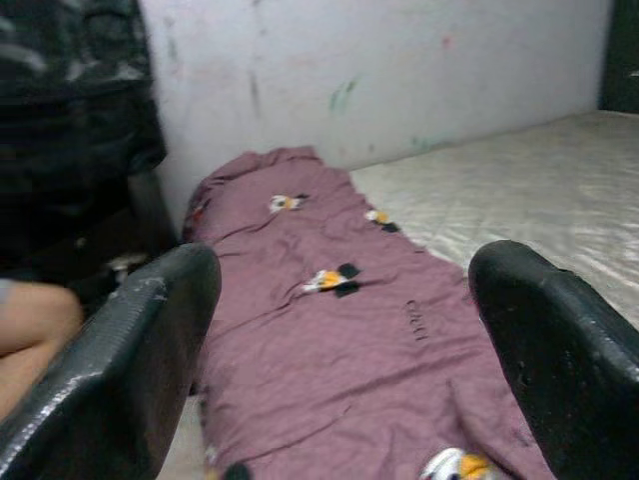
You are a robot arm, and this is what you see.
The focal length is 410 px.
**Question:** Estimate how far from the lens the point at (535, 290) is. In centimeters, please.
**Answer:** 7.3 centimeters

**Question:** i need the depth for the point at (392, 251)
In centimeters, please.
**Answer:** 89.3 centimeters

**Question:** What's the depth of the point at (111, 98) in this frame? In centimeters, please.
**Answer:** 93.9 centimeters

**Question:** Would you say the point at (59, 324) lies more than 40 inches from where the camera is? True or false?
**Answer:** false

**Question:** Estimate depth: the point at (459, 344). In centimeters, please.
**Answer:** 60.7 centimeters

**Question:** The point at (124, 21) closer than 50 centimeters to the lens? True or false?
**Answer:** false

